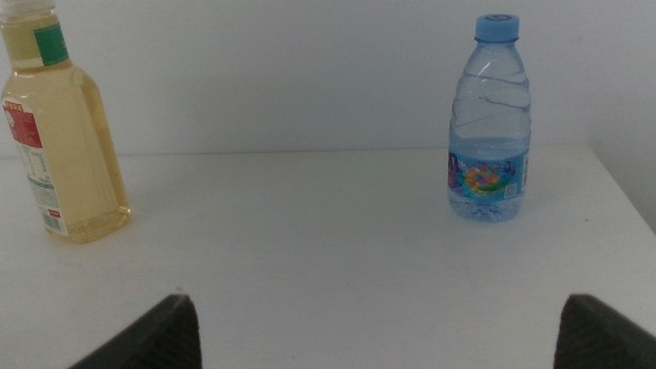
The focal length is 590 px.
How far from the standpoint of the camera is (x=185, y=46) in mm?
618

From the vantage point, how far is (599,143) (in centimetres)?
62.2

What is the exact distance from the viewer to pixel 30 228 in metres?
0.537

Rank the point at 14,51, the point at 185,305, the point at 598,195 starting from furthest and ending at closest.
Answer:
1. the point at 598,195
2. the point at 14,51
3. the point at 185,305

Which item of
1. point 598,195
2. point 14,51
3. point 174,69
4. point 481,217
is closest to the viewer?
point 14,51

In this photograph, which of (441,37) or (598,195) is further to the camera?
(441,37)

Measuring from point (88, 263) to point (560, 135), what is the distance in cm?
47.7

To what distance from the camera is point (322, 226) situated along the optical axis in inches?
20.08

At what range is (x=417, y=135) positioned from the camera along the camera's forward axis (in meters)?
0.641

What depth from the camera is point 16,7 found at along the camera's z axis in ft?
1.383

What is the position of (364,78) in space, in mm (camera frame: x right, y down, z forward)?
(38, -111, 616)

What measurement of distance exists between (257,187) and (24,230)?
0.210 metres

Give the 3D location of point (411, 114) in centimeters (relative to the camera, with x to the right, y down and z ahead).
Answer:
(9.0, -7.5, 63.0)

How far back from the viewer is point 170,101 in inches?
25.66

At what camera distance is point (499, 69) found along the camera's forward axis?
17.17 inches

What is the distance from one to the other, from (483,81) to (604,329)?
14.42 inches

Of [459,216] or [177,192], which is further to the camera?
[177,192]

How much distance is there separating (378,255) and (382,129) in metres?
0.213

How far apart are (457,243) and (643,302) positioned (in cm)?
13.8

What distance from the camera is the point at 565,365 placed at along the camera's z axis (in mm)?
112

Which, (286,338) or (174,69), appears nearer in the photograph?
(286,338)

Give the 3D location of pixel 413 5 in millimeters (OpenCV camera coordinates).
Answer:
(84, -175, 574)

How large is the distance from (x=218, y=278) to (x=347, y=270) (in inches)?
3.85
